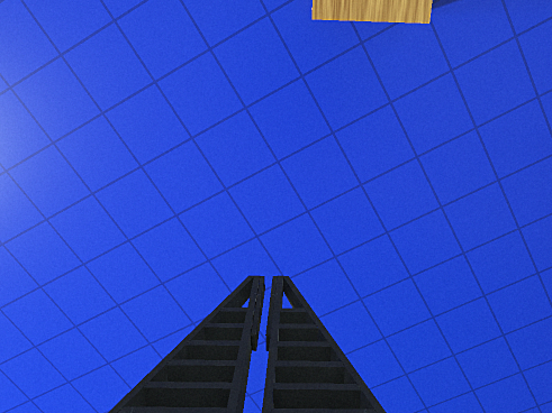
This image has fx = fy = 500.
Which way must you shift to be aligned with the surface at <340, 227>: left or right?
right
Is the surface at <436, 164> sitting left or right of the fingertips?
right
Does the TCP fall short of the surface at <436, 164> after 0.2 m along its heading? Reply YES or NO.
NO
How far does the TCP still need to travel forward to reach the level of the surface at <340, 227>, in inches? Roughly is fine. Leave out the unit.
4
